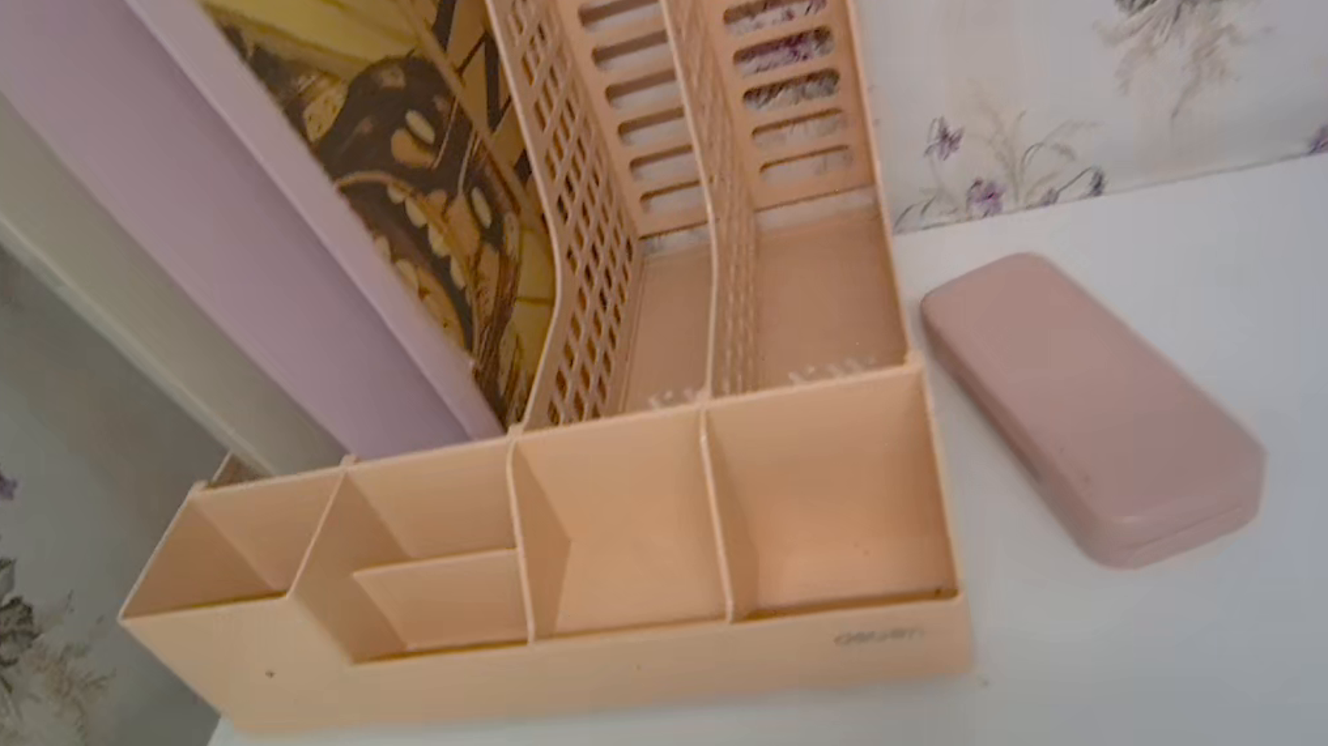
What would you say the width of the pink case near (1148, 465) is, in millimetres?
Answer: 73mm
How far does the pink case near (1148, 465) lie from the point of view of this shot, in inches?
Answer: 13in
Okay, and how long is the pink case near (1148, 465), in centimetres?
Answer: 16cm
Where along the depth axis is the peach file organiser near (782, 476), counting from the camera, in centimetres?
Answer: 34cm
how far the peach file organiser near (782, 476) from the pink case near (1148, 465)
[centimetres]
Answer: 14cm
